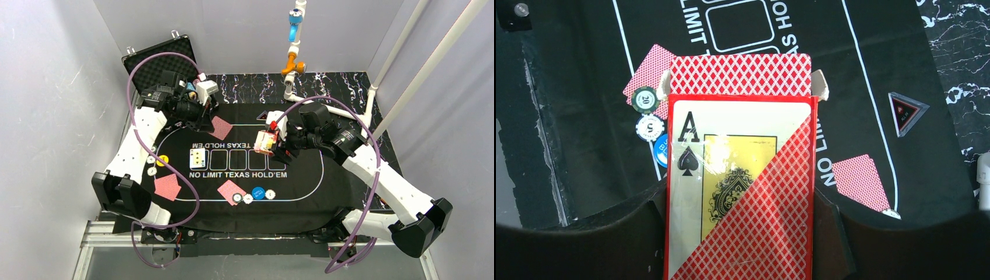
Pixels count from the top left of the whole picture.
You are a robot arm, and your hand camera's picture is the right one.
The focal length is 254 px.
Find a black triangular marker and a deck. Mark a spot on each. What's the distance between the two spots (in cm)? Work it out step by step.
Black triangular marker: at (906, 111), depth ≈ 36.7 cm
Deck: at (740, 175), depth ≈ 10.8 cm
Difference across the image ≈ 24.7 cm
Depth difference = 36.7 − 10.8 = 25.9 cm
Distance = √(difference across the image² + depth difference²) = √(24.7² + 25.9²) = 35.8 cm
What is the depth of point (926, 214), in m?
0.391
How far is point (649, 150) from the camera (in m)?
0.360
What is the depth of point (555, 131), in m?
0.350
